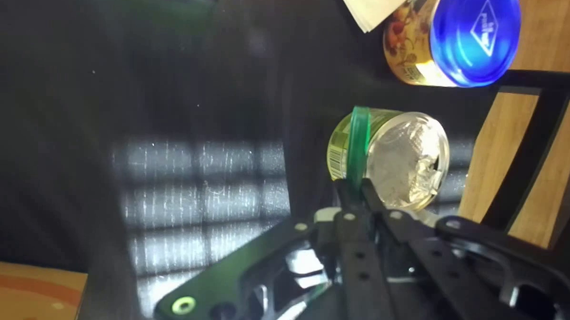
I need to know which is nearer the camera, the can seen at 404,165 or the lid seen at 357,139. The lid sits closer.
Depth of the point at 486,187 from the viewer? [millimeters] Roughly 1517 millimeters.
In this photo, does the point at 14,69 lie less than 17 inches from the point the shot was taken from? Yes
